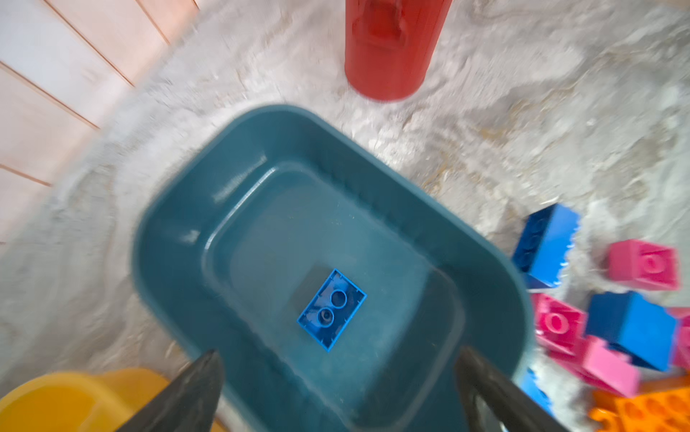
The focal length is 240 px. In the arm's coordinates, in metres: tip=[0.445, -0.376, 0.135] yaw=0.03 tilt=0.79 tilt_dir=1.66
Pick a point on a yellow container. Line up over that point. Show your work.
Yellow container: pixel (63, 401)
Going straight down, the gripper lands at: (342, 337)
Gap right in the image: about -0.185 m
Gap up in the image: about -0.034 m
Image right, in the arm's axes = (cos(yaw), sin(yaw)) = (cos(0.03), sin(0.03)) = (1.000, 0.030)
Image up, in the arm's axes = (-sin(yaw), cos(yaw)) = (-0.030, 1.000)
Move = gap right * image right + gap up * image up = -0.185 * (1.000, 0.030) + (-0.034) * (-0.030, 1.000) = (-0.184, -0.040) m
Target = tip + move = (0.445, -0.376) + (-0.184, -0.040) = (0.261, -0.416) m
Length of the move = sqrt((-0.184)^2 + (-0.040)^2) = 0.188 m
Already lined up (within 0.02 m)? 0.188 >= 0.02, so no
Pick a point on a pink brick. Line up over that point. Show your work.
Pink brick: pixel (559, 320)
Going straight down, the gripper lands at: (342, 337)
Gap right in the image: about 0.166 m
Gap up in the image: about 0.011 m
Image right, in the arm's axes = (cos(yaw), sin(yaw)) = (cos(0.03), sin(0.03)) = (1.000, 0.030)
Image up, in the arm's axes = (-sin(yaw), cos(yaw)) = (-0.030, 1.000)
Move = gap right * image right + gap up * image up = 0.166 * (1.000, 0.030) + 0.011 * (-0.030, 1.000) = (0.166, 0.016) m
Target = tip + move = (0.445, -0.376) + (0.166, 0.016) = (0.611, -0.360) m
Length of the move = sqrt(0.166^2 + 0.016^2) = 0.167 m
Already lined up (within 0.02 m)? 0.167 >= 0.02, so no
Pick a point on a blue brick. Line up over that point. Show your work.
Blue brick: pixel (544, 243)
Going straight down, the gripper lands at: (342, 337)
Gap right in the image: about 0.159 m
Gap up in the image: about 0.063 m
Image right, in the arm's axes = (cos(yaw), sin(yaw)) = (cos(0.03), sin(0.03)) = (1.000, 0.030)
Image up, in the arm's axes = (-sin(yaw), cos(yaw)) = (-0.030, 1.000)
Move = gap right * image right + gap up * image up = 0.159 * (1.000, 0.030) + 0.063 * (-0.030, 1.000) = (0.157, 0.068) m
Target = tip + move = (0.445, -0.376) + (0.157, 0.068) = (0.602, -0.308) m
Length of the move = sqrt(0.157^2 + 0.068^2) = 0.171 m
Already lined up (within 0.02 m)? 0.171 >= 0.02, so no
